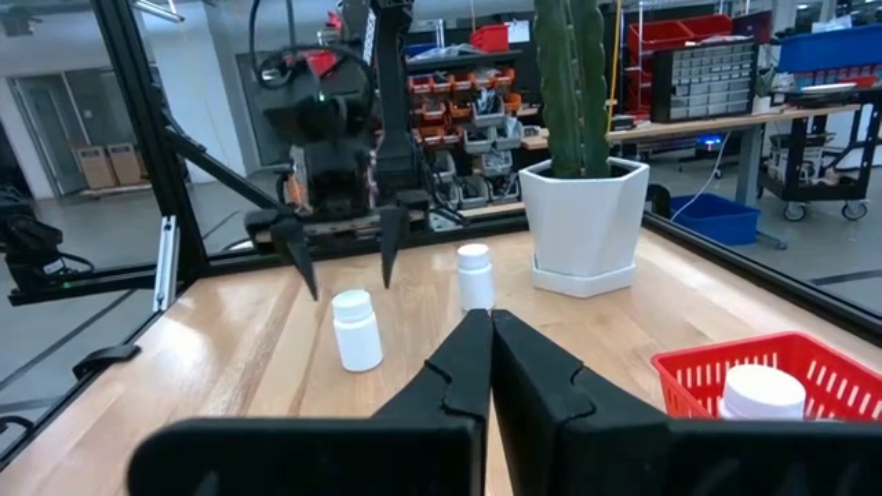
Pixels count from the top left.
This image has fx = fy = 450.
Seen from the camera, in which direction would pushing the white cap at pixel (x=764, y=393) sideways first bring it nearer to the bottle at pixel (x=356, y=329): left or right?
left

Suppose the frame gets spun around a half turn. Would the white cap at pixel (x=764, y=393) then be to the right or left of the bottle at pixel (x=356, y=329)?
left

Suppose one were moved onto the camera's line of sight to the other, both keeping their distances. Which of the white cap at pixel (x=764, y=393) or the bottle at pixel (x=356, y=329) would do the blocking?
the white cap

